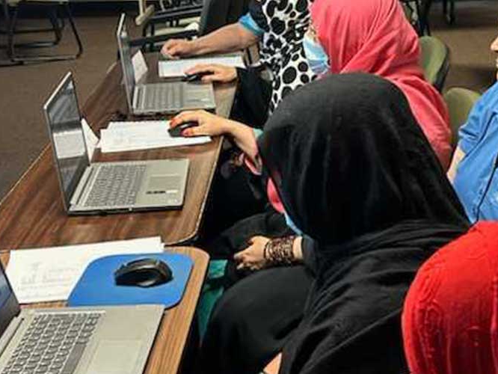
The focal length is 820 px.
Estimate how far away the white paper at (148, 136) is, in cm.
215.0
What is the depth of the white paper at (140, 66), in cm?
273.2
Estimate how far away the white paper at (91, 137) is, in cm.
210.9
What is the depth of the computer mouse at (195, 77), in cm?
266.8
